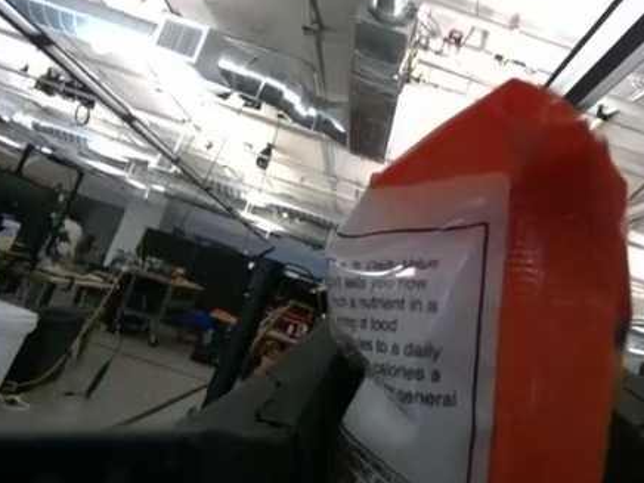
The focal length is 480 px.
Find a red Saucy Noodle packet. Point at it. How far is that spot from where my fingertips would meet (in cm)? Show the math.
Where the fingertips would meet: at (432, 330), depth ≈ 11.0 cm
Red Saucy Noodle packet: at (477, 248), depth ≈ 6.2 cm
Forward = object depth − fingertip depth = 6.2 − 11.0 = -4.8 cm
Right of the fingertips ≈ 0.1 cm
Down from the fingertips ≈ -1.9 cm
Straight-line distance = √(forward² + right² + down²) = √((-4.8)² + 0.1² + (-1.9)²) = 5.2 cm
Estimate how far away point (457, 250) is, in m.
0.064
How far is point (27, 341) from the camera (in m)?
3.502
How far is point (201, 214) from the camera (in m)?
5.434
